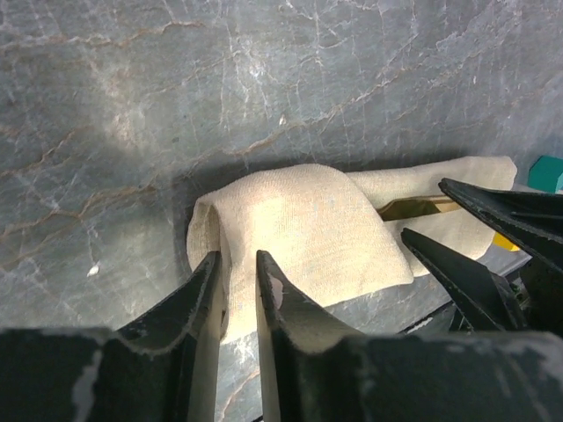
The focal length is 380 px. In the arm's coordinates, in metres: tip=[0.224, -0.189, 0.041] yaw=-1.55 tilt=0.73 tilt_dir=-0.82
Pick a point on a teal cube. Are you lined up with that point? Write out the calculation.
Teal cube: pixel (551, 169)
Going straight down, the gripper lands at: (232, 255)
Gap right in the picture ≈ 0.384 m
Gap up in the picture ≈ -0.037 m, ignoring height (the point only appears above the landing spot because of the viewpoint)
Picture right, in the arm's axes = (cos(yaw), sin(yaw)) = (cos(-1.55), sin(-1.55)) = (0.021, -1.000)
Picture up, in the arm's axes = (-sin(yaw), cos(yaw)) = (1.000, 0.021)
Move = gap right × picture right + gap up × picture up = 0.384 × (0.021, -1.000) + (-0.037) × (1.000, 0.021) = (-0.029, -0.385) m
New position = tip + move = (0.224, -0.189) + (-0.029, -0.385) = (0.195, -0.574) m
Length of the move = √((-0.029)² + (-0.385)²) = 0.386 m
Lined up (within 0.02 m)? 0.386 ≥ 0.02, so no
